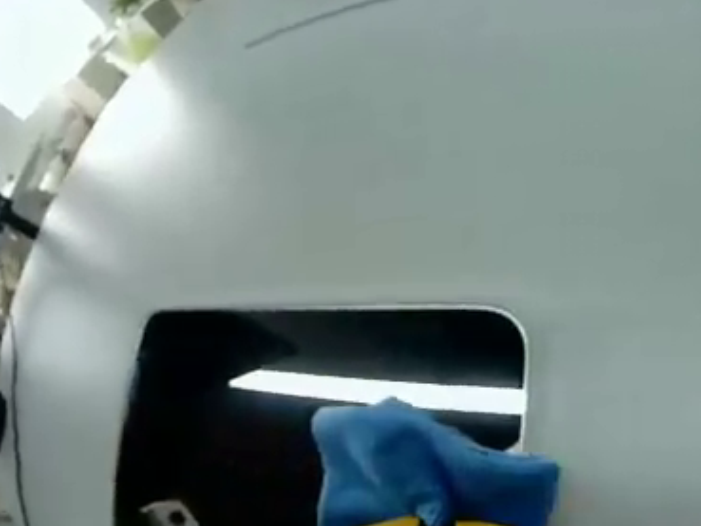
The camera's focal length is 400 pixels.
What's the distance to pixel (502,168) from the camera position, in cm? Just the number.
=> 17.7
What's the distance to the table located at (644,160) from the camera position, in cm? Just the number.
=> 14.6
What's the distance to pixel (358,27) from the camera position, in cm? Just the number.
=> 31.8
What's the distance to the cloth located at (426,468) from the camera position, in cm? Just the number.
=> 10.0
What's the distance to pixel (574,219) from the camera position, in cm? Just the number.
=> 14.9
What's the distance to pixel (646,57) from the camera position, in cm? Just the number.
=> 17.6
